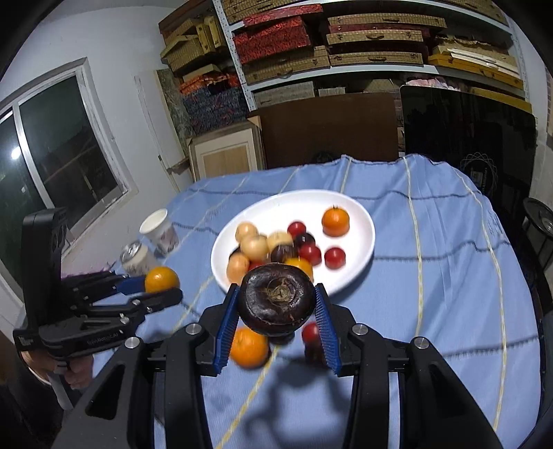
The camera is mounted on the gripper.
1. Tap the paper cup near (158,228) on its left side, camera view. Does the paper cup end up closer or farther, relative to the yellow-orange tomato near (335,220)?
closer
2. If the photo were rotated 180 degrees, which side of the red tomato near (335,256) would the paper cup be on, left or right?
right
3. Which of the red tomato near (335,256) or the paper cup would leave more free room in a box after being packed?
the red tomato
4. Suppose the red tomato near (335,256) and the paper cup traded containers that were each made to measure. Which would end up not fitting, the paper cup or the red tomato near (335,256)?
the paper cup
